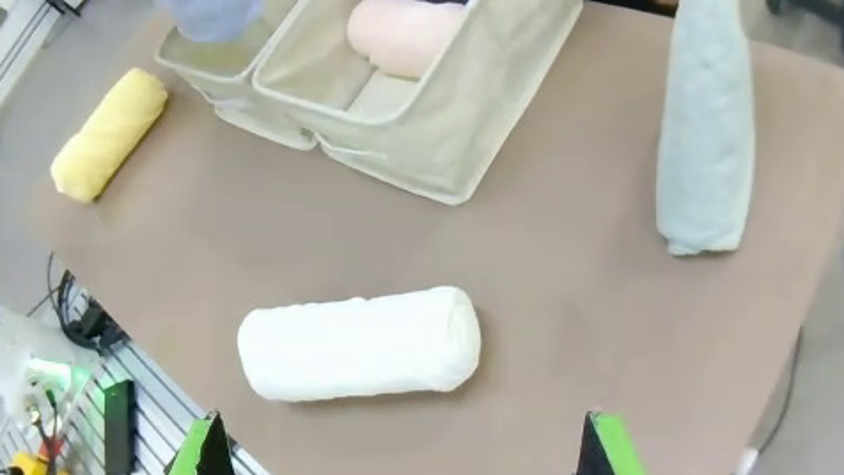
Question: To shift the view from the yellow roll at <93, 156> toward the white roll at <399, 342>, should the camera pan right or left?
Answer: right

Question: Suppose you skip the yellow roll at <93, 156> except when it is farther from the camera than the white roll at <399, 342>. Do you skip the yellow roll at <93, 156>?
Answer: no

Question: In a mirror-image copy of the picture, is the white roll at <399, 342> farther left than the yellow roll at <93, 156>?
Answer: yes

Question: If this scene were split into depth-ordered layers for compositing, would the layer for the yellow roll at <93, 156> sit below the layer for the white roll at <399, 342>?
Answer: yes

